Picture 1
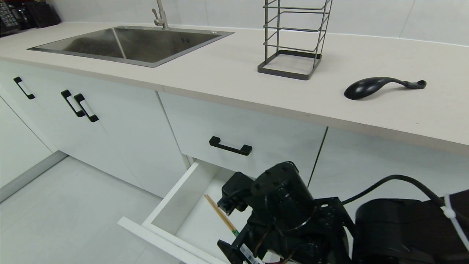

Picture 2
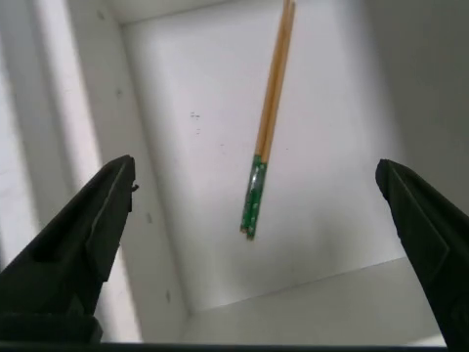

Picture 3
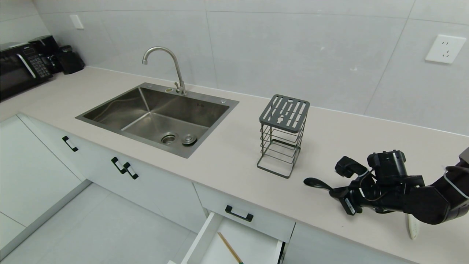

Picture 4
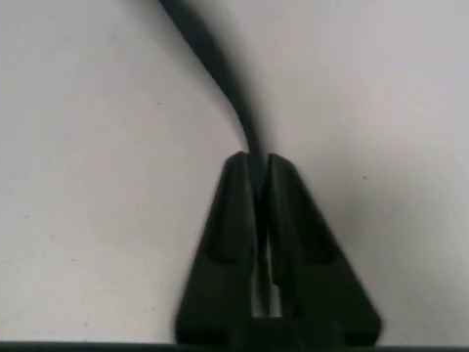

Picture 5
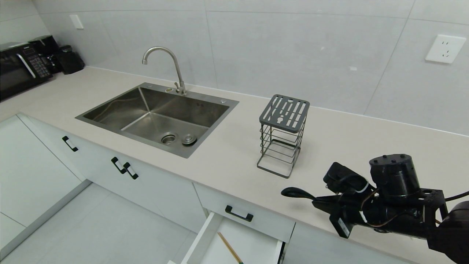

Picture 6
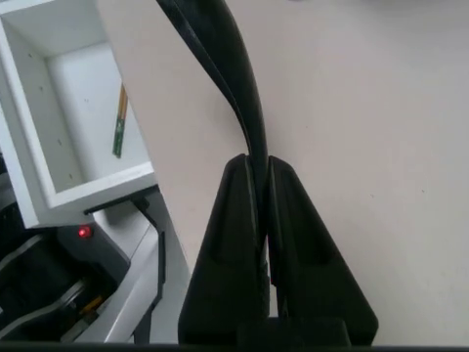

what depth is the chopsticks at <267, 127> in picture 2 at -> 12.8 inches
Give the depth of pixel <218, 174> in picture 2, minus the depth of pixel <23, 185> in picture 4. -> 6.7 inches
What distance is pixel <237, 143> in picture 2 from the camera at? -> 12.7 inches
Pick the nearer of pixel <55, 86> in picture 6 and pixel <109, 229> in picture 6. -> Pixel <55, 86> in picture 6
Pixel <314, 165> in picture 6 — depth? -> 9.7 inches
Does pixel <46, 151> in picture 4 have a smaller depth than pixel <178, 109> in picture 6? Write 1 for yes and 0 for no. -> 1
